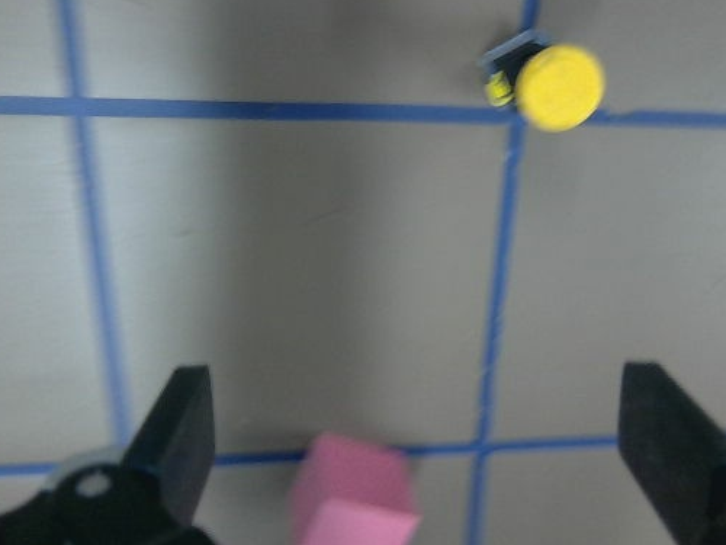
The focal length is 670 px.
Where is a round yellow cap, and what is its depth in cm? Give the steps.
Pixel: (562, 82)
Edge pixels: (528, 118), (591, 56)
Apparent span = √((591 − 528)² + (118 − 56)²) = 88 px
True span ≈ 3.9 cm
Distance from the camera = focal length × true span / apparent span = 670 × 3.9 / 88 = 29.7 cm
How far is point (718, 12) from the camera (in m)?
0.361
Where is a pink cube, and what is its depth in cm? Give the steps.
Pixel: (356, 513)
Edge pixels: (292, 497), (413, 497)
Apparent span = 413 − 292 = 121 px
True span ≈ 7.4 cm
Distance from the camera = focal length × true span / apparent span = 670 × 7.4 / 121 = 41.0 cm
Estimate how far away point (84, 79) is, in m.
0.338
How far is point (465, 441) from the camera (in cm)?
44.4
